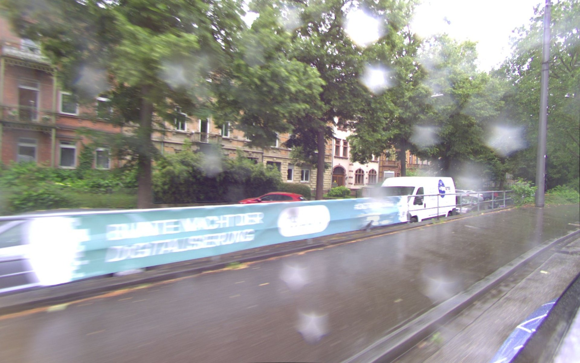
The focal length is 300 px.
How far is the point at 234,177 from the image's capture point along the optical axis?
2112cm

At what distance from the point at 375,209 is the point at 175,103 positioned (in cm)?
568

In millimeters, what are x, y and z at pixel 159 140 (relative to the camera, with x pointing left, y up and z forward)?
(10416, 2938, 24562)

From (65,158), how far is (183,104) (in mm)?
18463

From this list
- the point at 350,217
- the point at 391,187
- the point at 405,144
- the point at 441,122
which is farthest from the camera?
the point at 405,144

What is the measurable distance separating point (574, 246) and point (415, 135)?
55.8 feet

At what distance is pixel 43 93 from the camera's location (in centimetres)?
1964

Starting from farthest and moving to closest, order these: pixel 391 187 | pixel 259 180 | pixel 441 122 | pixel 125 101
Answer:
1. pixel 441 122
2. pixel 259 180
3. pixel 391 187
4. pixel 125 101

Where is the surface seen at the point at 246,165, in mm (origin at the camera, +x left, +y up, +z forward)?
(2961, 943, 22681)

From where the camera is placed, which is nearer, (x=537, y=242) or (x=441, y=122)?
(x=537, y=242)

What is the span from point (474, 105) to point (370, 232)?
16.8 metres

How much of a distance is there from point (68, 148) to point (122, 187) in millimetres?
5930

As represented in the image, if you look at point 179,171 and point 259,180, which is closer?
point 179,171

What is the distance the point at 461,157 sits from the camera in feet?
95.1

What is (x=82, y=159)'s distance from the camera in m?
21.2

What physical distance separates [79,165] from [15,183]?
441cm

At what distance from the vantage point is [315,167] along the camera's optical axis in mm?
22724

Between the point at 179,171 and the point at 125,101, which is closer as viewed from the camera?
the point at 125,101

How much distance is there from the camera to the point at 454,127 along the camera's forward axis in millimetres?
24660

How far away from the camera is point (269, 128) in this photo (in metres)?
11.6

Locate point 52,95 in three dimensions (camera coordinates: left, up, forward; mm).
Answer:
(15584, 5313, 19978)

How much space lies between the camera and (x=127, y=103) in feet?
39.3

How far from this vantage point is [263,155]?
31763mm
